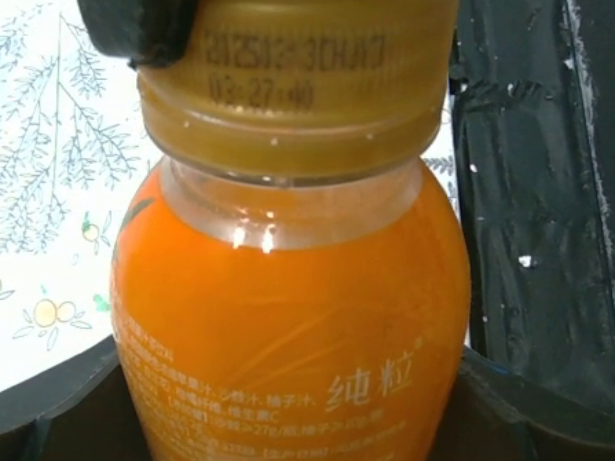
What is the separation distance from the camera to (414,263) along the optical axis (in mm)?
74

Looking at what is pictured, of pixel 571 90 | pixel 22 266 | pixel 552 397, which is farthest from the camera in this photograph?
pixel 571 90

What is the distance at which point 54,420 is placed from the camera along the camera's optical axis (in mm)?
73

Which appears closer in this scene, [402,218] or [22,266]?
[402,218]

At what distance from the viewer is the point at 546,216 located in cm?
26.8

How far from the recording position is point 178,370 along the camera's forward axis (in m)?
0.07

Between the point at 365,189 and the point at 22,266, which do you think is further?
the point at 22,266

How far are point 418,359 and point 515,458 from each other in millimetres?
19

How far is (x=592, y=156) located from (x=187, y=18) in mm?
270

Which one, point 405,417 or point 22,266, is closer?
point 405,417

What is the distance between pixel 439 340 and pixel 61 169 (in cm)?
23.9

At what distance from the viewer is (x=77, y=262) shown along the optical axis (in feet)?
0.83

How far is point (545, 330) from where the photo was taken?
0.25 metres

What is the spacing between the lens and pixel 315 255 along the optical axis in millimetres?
67

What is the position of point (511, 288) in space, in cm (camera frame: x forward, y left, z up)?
(25.7, -9.7, -2.8)

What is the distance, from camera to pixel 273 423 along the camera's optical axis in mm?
73

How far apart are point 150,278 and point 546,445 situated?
5.6 cm

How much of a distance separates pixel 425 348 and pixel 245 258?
0.03 meters

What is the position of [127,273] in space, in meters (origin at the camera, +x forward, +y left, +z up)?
(0.076, 0.026, -0.006)

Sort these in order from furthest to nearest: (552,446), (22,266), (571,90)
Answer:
(571,90)
(22,266)
(552,446)

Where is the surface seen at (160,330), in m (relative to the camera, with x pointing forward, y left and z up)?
(0.072, 0.020, -0.014)

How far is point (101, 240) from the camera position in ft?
0.84

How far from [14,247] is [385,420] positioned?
0.23 metres
